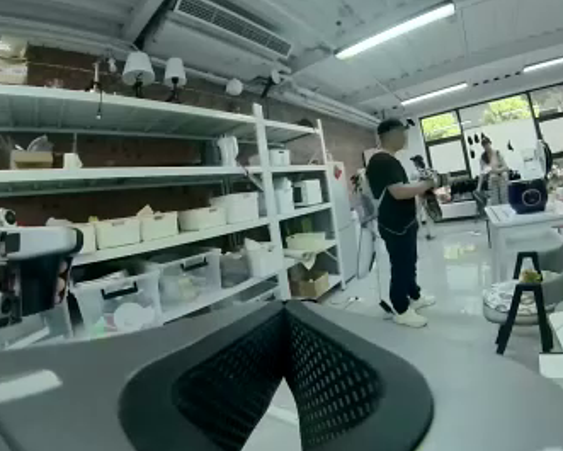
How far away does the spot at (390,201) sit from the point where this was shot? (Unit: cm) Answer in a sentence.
The spot at (390,201) lies at roughly 174 cm from the camera.
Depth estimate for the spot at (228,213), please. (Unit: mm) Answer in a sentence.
Looking through the camera, the spot at (228,213) is about 1905 mm away.
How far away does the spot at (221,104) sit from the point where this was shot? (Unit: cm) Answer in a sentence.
The estimated depth of the spot at (221,104) from the camera is 255 cm.
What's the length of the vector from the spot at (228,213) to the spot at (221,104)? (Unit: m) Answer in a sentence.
A string stretched from the spot at (228,213) to the spot at (221,104) would measure 1.40 m.
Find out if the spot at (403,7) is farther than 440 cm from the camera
No
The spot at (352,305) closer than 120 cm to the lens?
No
